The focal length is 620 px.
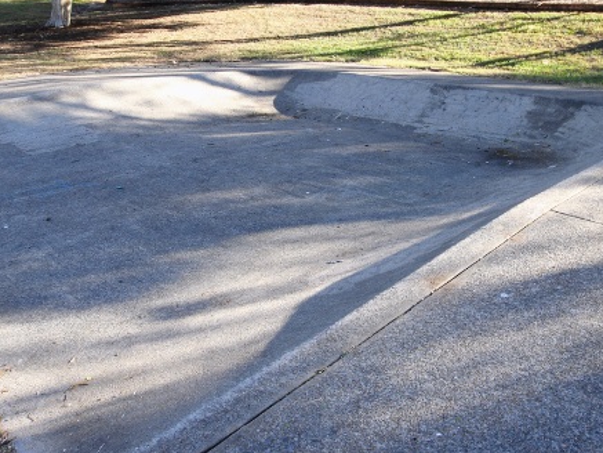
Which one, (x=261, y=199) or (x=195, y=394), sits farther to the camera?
(x=261, y=199)

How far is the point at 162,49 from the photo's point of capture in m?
16.0

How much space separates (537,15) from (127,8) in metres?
16.4

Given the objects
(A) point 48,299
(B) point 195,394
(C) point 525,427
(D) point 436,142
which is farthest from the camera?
(D) point 436,142

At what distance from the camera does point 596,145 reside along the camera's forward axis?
8159 millimetres

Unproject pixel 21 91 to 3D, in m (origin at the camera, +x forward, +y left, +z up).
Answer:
(10.23, 4.76, 2.29)

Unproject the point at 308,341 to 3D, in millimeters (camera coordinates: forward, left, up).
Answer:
(3489, -32, -622)

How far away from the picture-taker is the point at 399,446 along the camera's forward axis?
2761mm

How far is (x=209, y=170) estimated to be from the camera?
7.53 metres

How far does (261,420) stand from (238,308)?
5.20 ft

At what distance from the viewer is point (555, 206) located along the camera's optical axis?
5.09 metres

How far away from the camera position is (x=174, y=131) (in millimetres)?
9388

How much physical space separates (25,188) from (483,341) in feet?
17.7

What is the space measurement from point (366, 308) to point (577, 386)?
1155 millimetres

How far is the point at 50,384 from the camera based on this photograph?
143 inches

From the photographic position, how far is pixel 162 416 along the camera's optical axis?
3.22m

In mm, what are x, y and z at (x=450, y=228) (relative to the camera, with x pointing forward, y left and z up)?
(5436, -1272, -6)

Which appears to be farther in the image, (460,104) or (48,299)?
(460,104)

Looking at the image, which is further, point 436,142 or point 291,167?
point 436,142

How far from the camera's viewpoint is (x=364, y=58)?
546 inches

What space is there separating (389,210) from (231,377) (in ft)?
11.1

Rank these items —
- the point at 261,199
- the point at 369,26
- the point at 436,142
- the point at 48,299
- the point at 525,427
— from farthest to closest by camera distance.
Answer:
the point at 369,26 > the point at 436,142 > the point at 261,199 > the point at 48,299 > the point at 525,427

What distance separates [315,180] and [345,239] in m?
1.72
